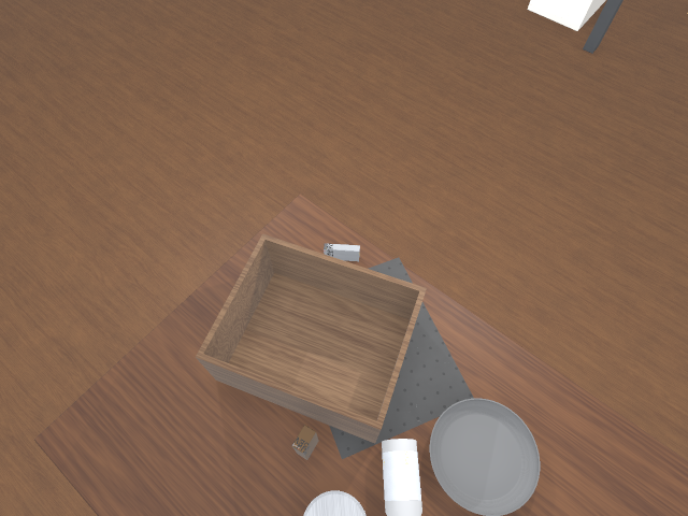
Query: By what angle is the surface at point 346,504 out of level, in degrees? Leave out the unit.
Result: 1
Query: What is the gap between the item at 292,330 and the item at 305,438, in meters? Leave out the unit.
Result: 0.022
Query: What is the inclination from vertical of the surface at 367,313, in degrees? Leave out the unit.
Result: 90
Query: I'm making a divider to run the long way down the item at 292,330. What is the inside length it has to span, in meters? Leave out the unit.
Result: 0.240
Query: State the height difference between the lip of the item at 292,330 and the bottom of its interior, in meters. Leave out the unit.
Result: 0.108
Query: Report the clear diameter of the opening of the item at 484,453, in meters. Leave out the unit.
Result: 0.147
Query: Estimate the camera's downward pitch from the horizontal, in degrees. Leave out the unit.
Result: 61
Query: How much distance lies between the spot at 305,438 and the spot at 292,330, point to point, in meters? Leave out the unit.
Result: 0.189
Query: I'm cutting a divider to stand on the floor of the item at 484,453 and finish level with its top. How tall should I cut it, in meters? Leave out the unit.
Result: 0.017
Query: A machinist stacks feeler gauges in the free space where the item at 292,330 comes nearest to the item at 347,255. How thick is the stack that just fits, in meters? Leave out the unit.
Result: 0.050
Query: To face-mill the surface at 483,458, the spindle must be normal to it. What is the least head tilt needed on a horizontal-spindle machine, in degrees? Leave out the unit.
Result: 90
